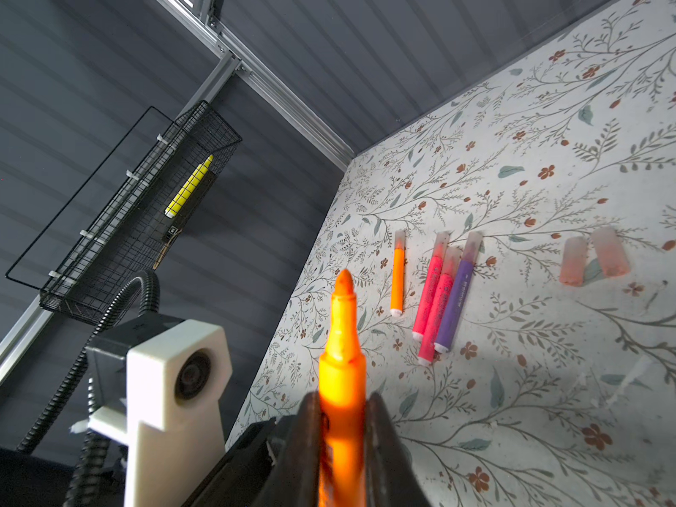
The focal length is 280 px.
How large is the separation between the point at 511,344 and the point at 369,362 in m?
0.176

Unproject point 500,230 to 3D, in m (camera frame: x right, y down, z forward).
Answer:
(0.183, -0.025, 0.315)

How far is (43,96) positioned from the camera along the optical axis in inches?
19.71

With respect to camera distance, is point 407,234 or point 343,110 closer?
point 407,234

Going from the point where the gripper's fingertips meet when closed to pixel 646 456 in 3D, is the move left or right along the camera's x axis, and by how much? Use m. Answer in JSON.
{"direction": "right", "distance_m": 0.181}

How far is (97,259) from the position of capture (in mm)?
519

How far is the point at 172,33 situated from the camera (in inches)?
24.43

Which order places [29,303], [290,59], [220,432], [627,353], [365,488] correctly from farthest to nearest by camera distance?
[290,59]
[29,303]
[627,353]
[220,432]
[365,488]

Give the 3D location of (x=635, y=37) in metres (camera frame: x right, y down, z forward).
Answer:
(0.323, -0.219, 0.295)

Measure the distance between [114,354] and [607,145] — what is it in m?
0.402

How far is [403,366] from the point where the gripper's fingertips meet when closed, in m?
0.256

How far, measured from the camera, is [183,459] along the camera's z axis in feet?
0.428

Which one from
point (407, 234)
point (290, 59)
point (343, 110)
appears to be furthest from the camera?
point (343, 110)

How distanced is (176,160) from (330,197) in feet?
1.254

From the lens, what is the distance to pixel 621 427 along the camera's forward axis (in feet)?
0.583

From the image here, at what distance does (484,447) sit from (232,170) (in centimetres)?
66.0

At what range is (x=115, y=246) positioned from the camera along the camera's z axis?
536mm

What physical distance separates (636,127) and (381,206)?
0.350m

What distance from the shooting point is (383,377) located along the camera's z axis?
1.127 ft

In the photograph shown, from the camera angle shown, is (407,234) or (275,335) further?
(275,335)

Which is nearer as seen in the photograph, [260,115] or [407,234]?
[407,234]

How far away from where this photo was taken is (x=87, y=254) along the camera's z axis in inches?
19.92

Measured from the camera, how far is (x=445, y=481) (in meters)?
0.241

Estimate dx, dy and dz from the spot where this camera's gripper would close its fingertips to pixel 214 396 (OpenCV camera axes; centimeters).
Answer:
(-5.6, 1.1, 3.3)

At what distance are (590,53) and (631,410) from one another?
1.226ft

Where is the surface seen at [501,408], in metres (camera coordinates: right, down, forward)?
(0.135, 0.120, 0.233)

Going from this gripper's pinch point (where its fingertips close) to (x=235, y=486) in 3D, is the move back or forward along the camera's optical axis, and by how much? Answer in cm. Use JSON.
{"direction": "forward", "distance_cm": 3.8}
